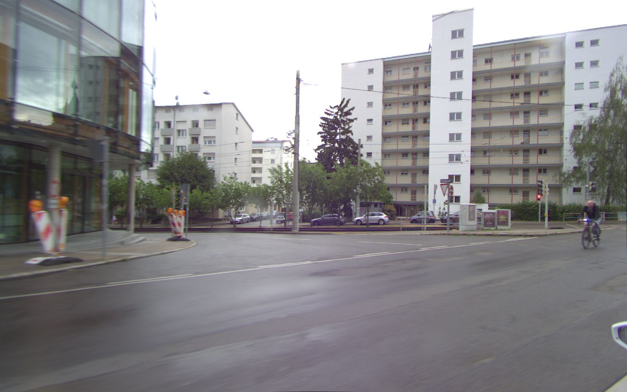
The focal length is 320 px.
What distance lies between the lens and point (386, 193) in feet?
164

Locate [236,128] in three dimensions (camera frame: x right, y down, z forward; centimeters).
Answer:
(-1503, -1276, 6073)

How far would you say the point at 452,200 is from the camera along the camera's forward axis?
44.2m

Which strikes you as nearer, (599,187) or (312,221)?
(312,221)

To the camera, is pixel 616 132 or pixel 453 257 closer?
pixel 453 257

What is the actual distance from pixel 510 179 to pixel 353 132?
83.2 ft

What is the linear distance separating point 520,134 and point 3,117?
56094 millimetres

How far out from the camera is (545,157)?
154 ft

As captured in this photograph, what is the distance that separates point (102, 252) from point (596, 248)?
47.9ft

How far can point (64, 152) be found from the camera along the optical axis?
1351cm

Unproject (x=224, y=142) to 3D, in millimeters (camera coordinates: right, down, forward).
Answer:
(-15940, -9349, 56299)

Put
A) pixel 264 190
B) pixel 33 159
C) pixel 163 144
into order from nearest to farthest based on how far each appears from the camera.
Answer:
1. pixel 33 159
2. pixel 264 190
3. pixel 163 144

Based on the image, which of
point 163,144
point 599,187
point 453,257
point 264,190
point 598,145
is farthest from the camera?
point 163,144

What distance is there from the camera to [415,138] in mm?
53487

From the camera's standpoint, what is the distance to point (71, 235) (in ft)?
38.1

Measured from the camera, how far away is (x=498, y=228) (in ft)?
58.5

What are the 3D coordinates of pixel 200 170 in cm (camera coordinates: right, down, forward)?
(-1756, -414, 4865)

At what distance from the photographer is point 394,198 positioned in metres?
54.4

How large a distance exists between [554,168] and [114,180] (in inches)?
2346

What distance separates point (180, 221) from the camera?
16.6m

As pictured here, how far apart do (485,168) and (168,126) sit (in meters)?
52.9

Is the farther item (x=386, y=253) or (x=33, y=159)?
(x=33, y=159)

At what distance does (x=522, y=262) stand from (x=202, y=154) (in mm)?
54280
